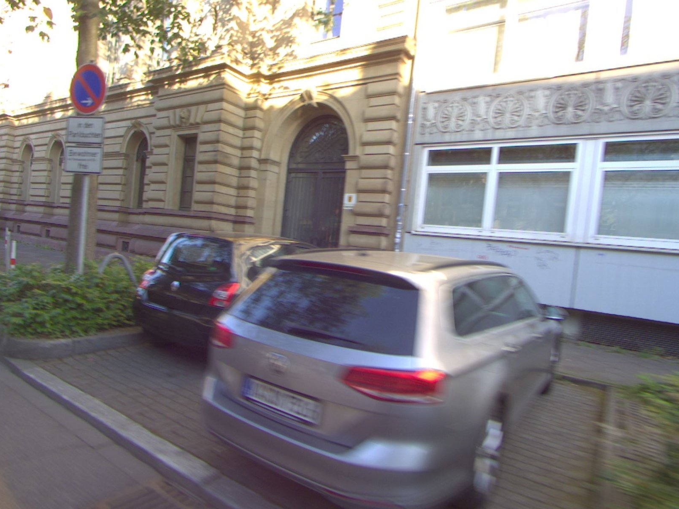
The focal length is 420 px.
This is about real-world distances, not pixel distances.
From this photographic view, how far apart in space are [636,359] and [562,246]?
2170mm

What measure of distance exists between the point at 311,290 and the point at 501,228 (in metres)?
7.04

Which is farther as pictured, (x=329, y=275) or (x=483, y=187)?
(x=483, y=187)

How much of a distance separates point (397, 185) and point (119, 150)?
1077cm

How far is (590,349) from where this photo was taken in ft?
23.1

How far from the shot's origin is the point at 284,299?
2377mm

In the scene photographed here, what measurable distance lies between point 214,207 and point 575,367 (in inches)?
369

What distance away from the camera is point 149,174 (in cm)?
1399

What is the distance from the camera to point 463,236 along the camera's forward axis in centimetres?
883

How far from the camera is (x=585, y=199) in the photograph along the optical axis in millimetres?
7532

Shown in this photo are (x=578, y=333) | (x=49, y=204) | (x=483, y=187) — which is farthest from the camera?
(x=49, y=204)

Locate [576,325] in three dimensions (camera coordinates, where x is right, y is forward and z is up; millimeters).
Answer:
(4423, 7636, -1273)

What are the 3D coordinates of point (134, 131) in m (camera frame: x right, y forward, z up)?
(-6.91, 14.48, 3.98)

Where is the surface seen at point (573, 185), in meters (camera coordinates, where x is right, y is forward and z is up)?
(4.34, 7.64, 1.22)

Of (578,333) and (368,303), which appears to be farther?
(578,333)

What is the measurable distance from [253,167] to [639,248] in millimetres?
9288

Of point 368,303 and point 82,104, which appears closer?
point 368,303

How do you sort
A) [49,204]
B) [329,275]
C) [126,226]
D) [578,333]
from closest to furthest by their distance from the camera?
[329,275]
[578,333]
[126,226]
[49,204]

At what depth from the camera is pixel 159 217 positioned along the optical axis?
12.9 meters

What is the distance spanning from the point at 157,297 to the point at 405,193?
620 cm

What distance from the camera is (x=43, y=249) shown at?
1733 cm

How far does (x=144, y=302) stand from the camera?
489 centimetres

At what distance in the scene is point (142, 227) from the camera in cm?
1330
